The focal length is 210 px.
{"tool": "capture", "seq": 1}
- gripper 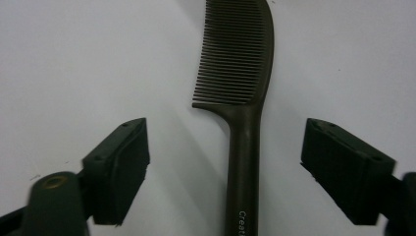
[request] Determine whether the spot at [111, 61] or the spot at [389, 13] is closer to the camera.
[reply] spot at [111, 61]
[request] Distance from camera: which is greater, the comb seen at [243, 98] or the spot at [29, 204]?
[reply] comb seen at [243, 98]
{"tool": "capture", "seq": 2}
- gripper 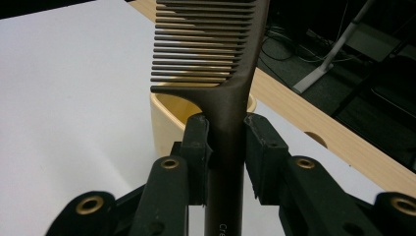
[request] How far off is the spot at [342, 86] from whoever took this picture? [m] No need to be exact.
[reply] 1.48
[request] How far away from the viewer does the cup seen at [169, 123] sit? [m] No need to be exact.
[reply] 0.18
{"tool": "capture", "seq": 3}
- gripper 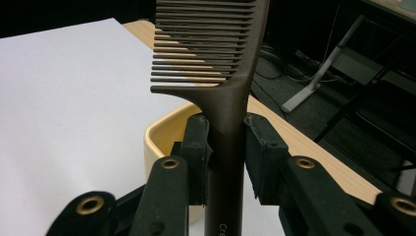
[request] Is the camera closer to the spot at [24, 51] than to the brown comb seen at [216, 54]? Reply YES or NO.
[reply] NO
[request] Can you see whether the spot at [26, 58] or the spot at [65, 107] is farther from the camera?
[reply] spot at [26, 58]
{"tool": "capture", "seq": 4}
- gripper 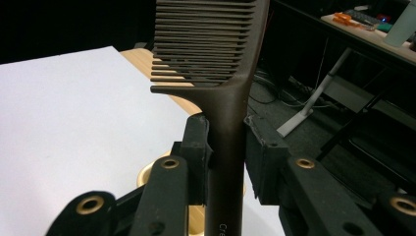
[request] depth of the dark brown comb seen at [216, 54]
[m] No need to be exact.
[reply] 0.08
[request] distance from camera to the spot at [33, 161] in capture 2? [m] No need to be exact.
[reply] 0.25
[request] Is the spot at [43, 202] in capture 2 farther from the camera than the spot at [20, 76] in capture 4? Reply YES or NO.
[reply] NO
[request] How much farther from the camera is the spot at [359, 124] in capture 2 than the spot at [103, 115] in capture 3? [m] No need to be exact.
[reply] 0.94
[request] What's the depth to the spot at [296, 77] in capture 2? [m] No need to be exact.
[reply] 1.49
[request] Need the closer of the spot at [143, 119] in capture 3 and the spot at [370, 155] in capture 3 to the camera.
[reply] spot at [143, 119] in capture 3
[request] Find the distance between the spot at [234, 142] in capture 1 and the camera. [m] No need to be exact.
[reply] 0.13
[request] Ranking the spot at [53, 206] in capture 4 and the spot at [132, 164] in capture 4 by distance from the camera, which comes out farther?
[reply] spot at [132, 164] in capture 4
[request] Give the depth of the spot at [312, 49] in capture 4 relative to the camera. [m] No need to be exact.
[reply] 1.60
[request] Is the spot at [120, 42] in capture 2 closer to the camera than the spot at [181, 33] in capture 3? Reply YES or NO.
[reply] NO
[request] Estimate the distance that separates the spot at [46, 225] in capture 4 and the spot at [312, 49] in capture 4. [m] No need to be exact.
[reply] 1.78
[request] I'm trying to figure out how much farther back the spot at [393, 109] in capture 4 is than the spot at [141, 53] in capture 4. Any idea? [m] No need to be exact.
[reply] 0.58
